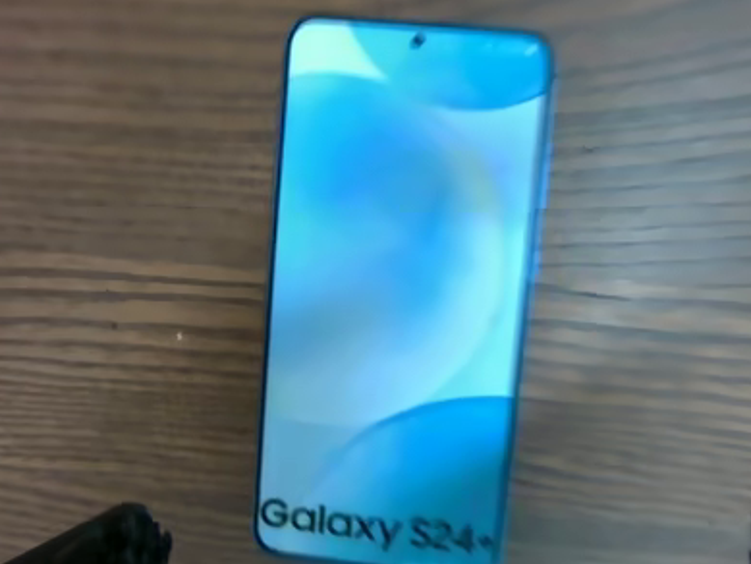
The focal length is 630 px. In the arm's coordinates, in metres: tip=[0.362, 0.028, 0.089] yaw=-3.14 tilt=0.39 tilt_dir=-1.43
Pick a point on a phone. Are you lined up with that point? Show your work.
Phone: at (404, 296)
Where the gripper would land: (476, 411)
Offset right in the picture ≈ -0.021 m
Offset up in the picture ≈ 0.033 m
Picture right, in the arm's axes = (cos(yaw), sin(yaw)) = (cos(-3.14), sin(-3.14)) = (-1.000, -0.002)
Picture up, in the arm's axes = (-sin(yaw), cos(yaw)) = (0.002, -1.000)
Move = offset right × picture right + offset up × picture up = -0.021 × (-1.000, -0.002) + 0.033 × (0.002, -1.000) = (0.021, -0.033) m
New position = tip + move = (0.362, 0.028) + (0.021, -0.033) = (0.383, -0.005) m
Distance to move = √(0.021² + (-0.033)²) = 0.039 m
Lined up (within 0.02 m)? 0.039 ≥ 0.02, so no
